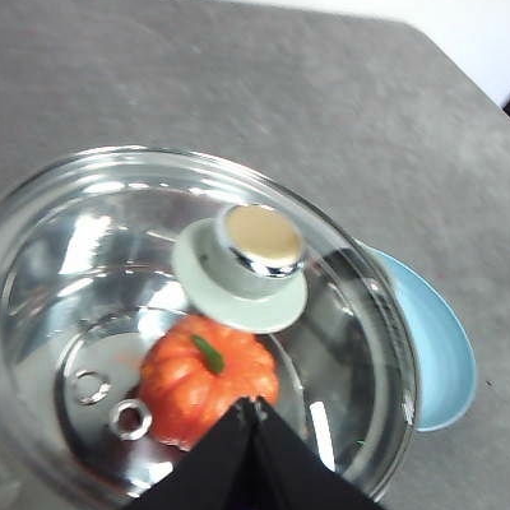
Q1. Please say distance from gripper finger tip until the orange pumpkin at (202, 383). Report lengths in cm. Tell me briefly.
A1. It measures 19 centimetres.

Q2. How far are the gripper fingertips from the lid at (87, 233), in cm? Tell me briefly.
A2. It measures 24 centimetres.

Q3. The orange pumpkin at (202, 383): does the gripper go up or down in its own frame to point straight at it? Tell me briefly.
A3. Go down.

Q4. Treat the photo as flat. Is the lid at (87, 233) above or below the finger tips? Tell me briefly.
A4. In the photo, the lid at (87, 233) is above the finger tips.

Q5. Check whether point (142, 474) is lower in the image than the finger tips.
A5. Yes.

